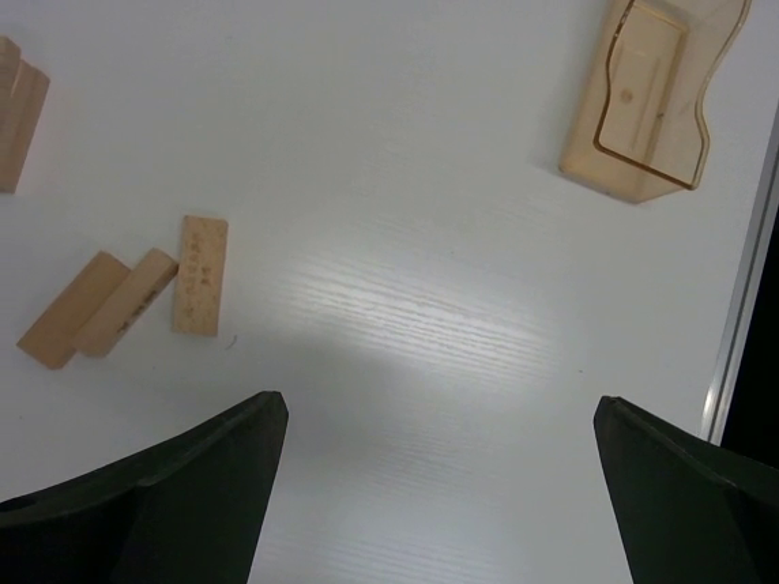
> Does reaching the wood block located at (46, 341) mean moving the hand left or right?
left
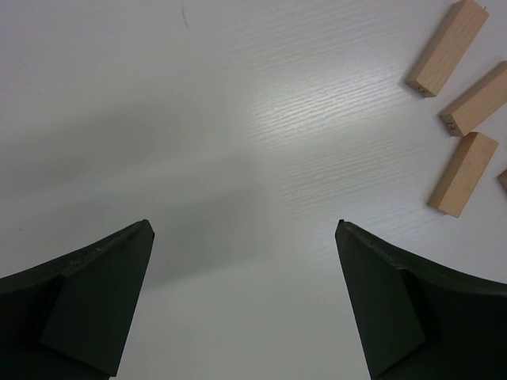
> Does reaching the light-tan wooden block located at (465, 19) mean moving the hand left or right?
right
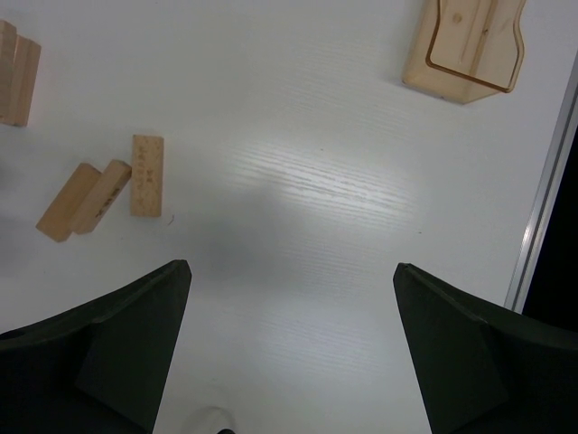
> Does reaching the wood block located at (52, 225) mean moving the hand left or right?
left
